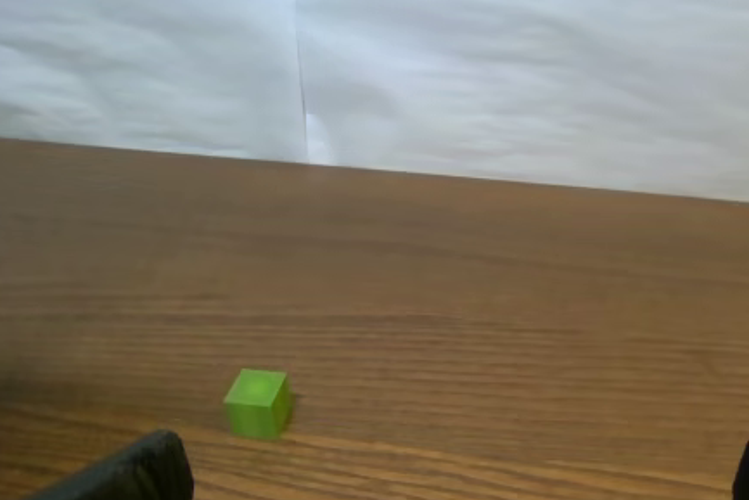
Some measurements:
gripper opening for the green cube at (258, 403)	3.8 cm
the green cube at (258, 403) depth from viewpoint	30.6 cm
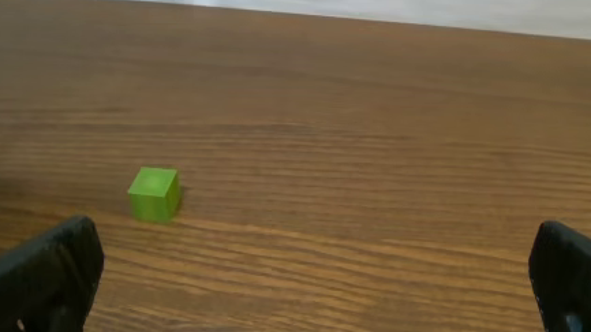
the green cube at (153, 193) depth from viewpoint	30.8 cm
